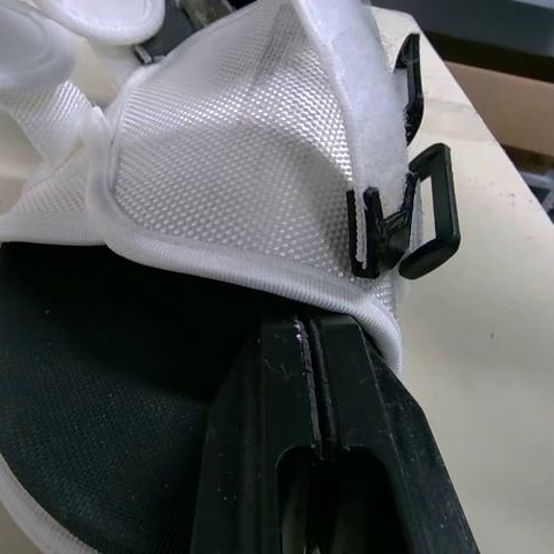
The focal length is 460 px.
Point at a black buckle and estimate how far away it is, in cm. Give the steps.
Pixel: (387, 233)
Endpoints: (349, 220), (456, 208)
Size in pixels = √((456 - 349)² + (220 - 208)²) = 108 px
Actual size ≈ 2.0 cm
Distance = focal length × actual size / size in pixels = 460 × 2.0 / 108 = 8.5 cm
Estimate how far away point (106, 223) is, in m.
0.091
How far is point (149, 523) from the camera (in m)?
0.075
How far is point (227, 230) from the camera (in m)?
0.088
